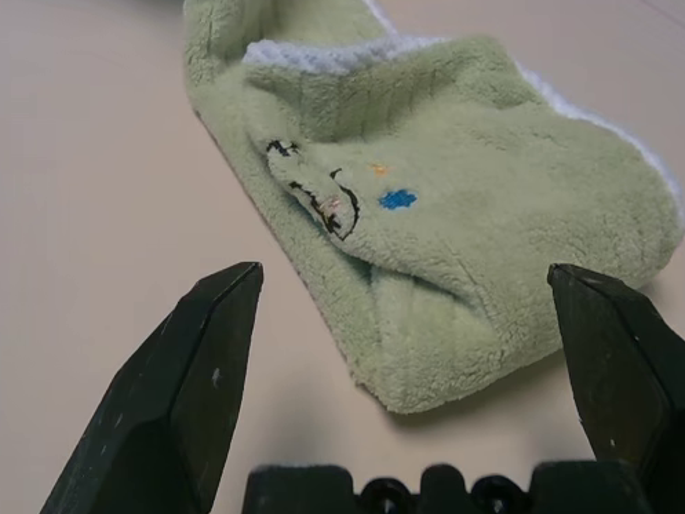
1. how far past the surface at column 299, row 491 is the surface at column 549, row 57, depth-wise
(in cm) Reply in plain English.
My estimate is 27.6 cm.
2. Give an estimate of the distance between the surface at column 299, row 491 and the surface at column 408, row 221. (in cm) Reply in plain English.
roughly 12.4 cm
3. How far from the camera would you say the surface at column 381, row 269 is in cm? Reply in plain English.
Roughly 17.4 cm.
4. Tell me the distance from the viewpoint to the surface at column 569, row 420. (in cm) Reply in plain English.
Depth: 18.2 cm.
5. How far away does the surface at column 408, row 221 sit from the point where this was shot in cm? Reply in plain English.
Roughly 17.8 cm.
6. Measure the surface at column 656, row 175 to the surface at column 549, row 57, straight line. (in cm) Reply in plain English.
Estimated: 17.9 cm.
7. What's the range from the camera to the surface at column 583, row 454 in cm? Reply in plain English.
The depth is 17.7 cm.
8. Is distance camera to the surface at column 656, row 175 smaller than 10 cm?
No.
